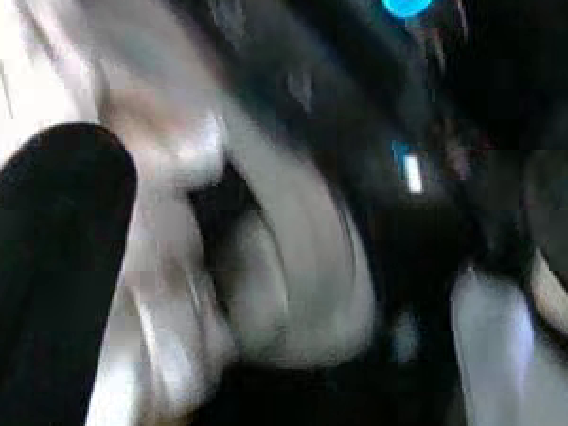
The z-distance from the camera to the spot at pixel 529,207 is 10.8 cm.
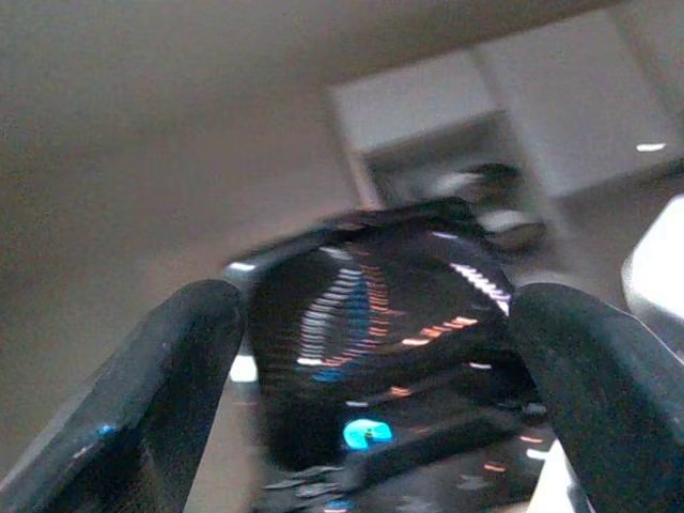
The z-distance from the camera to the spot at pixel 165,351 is 6.7 cm.
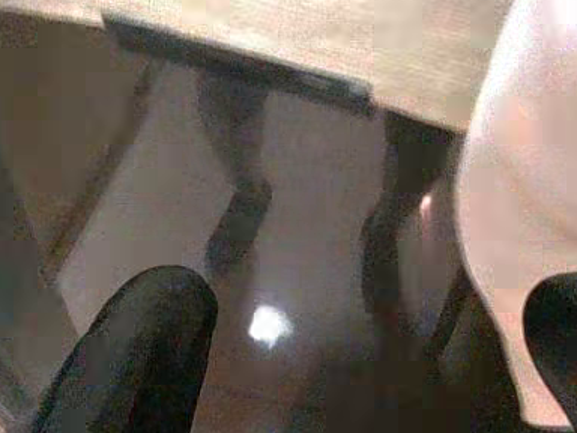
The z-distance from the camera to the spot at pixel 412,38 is 15.4 cm.
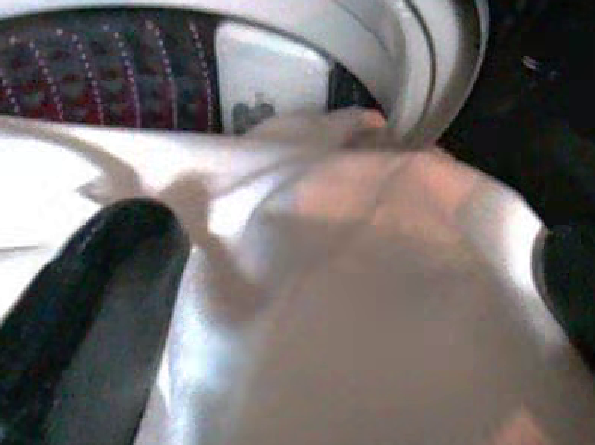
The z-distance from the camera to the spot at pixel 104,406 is 7.3 cm.
